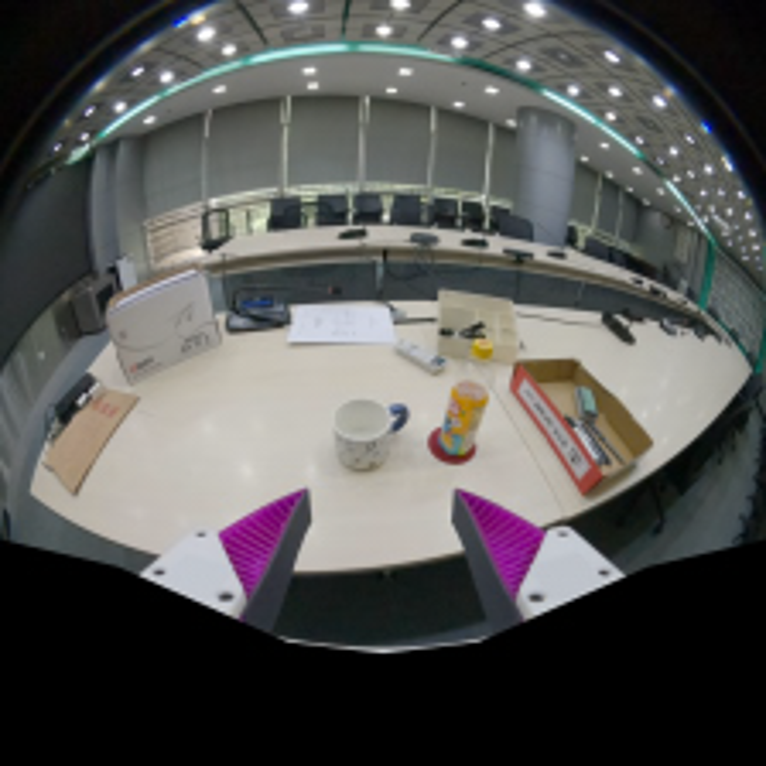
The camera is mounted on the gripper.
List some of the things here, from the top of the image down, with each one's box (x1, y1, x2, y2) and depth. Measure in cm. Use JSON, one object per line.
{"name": "black office chair", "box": [352, 192, 383, 226], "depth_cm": 437.2}
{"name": "black office chair", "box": [390, 195, 424, 226], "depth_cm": 408.6}
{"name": "black office chair", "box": [267, 198, 304, 233], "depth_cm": 383.8}
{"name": "black office chair", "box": [431, 198, 458, 229], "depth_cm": 468.1}
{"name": "black office chair", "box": [462, 202, 486, 233], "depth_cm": 505.7}
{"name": "black office chair", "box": [496, 209, 533, 243], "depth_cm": 298.7}
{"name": "black office chair", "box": [581, 236, 609, 263], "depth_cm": 307.3}
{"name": "white box", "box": [106, 267, 222, 383], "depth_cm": 60.8}
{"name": "white paper sheet", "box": [287, 304, 397, 345], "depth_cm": 85.1}
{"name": "white remote control", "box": [393, 339, 445, 373], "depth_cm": 70.3}
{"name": "yellow plastic cap", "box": [472, 339, 492, 359], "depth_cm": 38.7}
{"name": "red cardboard box", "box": [510, 359, 653, 492], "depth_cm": 66.9}
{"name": "white mug", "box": [335, 400, 410, 468], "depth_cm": 53.3}
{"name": "red round coaster", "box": [427, 427, 475, 465], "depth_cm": 52.1}

